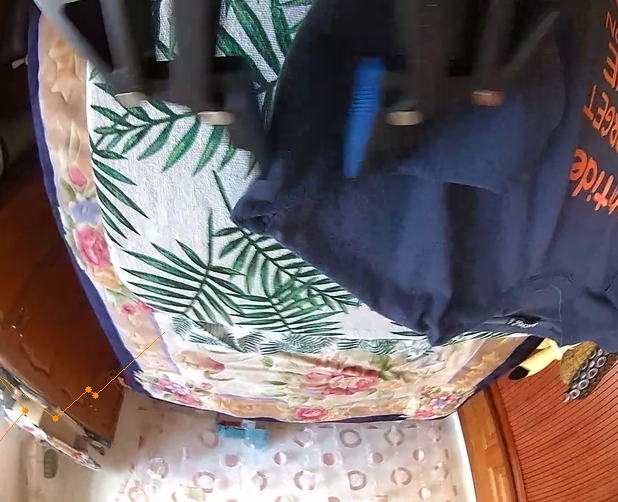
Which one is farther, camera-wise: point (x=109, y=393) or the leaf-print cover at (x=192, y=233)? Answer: Probably point (x=109, y=393).
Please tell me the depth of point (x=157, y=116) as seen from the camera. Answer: Roughly 10.9 centimeters.
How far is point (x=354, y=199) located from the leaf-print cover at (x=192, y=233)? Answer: That's roughly 9.1 centimeters.
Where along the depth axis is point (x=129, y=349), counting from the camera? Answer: 76.8 centimeters, roughly.
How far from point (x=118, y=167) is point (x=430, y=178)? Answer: About 15.9 centimeters.
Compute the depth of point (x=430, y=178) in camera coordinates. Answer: The camera is 12.1 centimeters from point (x=430, y=178).
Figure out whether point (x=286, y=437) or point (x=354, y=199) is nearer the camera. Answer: Going with point (x=354, y=199).
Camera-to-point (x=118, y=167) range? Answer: Roughly 12.3 centimeters from the viewpoint.
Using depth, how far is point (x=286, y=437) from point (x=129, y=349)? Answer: Approximately 124.7 centimeters.
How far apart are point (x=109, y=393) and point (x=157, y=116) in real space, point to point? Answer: I get 189.4 centimeters.
